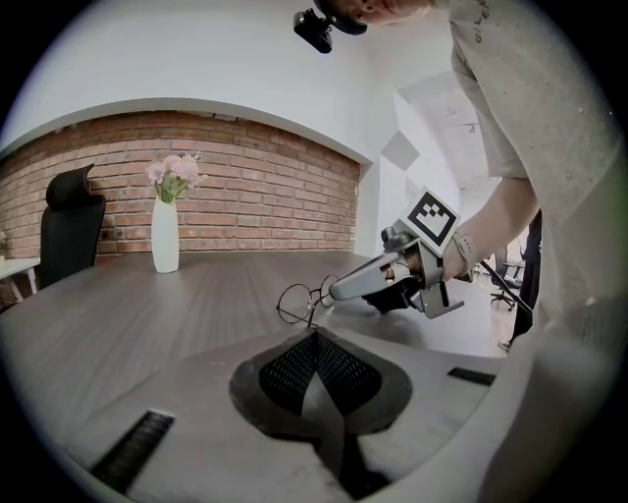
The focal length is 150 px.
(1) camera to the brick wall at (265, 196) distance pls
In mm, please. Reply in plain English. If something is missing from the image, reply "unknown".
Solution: The camera is 736 mm from the brick wall at (265, 196).
